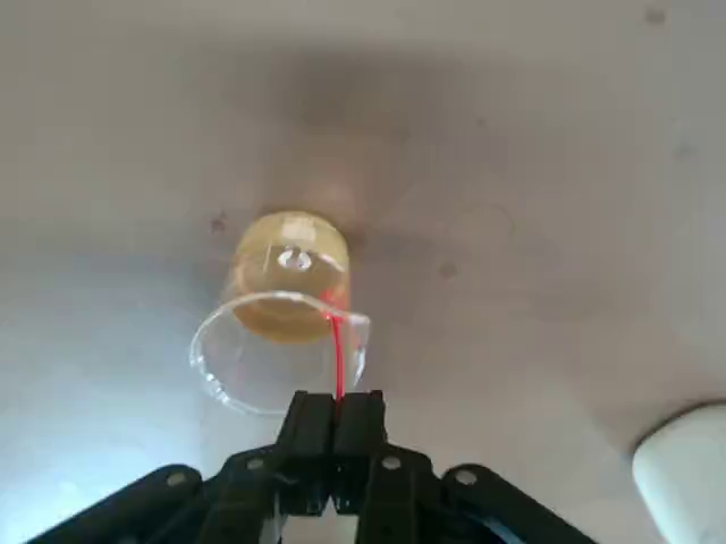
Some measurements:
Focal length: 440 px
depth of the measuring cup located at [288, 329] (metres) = 0.258
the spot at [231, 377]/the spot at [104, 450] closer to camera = spot at [231, 377]
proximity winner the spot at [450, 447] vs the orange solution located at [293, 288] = orange solution located at [293, 288]
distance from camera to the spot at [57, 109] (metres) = 0.225
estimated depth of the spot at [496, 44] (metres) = 0.218
